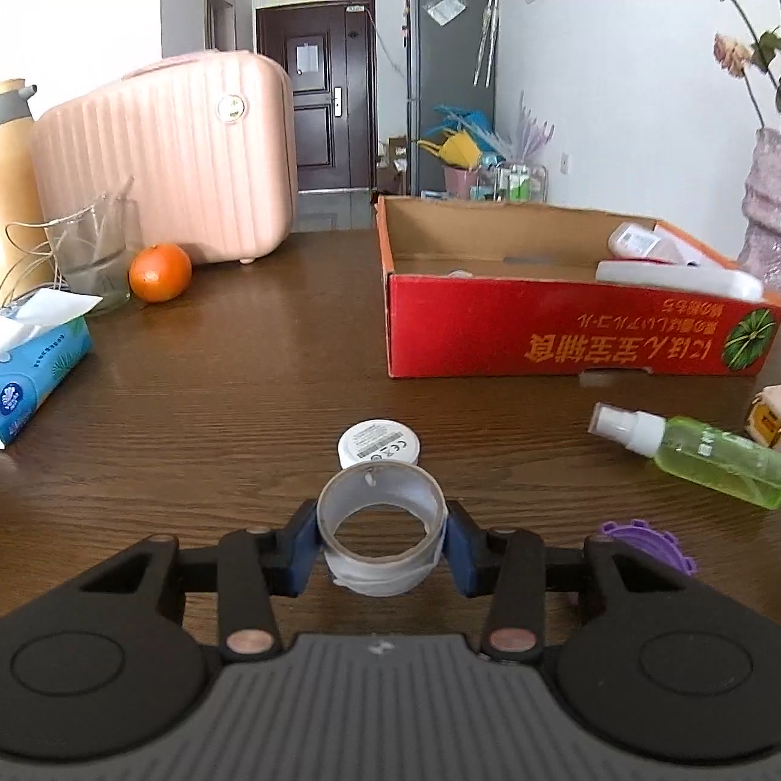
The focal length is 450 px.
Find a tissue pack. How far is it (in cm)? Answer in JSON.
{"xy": [6, 375], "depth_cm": 22.8}
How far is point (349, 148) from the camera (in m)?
4.085
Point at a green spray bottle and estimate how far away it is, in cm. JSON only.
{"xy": [705, 456], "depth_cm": 18.9}
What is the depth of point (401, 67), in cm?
354.9
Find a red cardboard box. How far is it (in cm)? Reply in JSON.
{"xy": [566, 327], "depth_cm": 26.0}
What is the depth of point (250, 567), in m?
0.083
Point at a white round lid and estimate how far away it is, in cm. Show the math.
Pixel: (378, 443)
Endpoints: (337, 445), (418, 439)
Size in the image = sqrt((418 - 337)^2 + (445 - 439)^2) = 81 px
Real size ≈ 4.1 cm
Depth = focal length * real size / size in the image = 450 * 4.1 / 81 = 22.8 cm
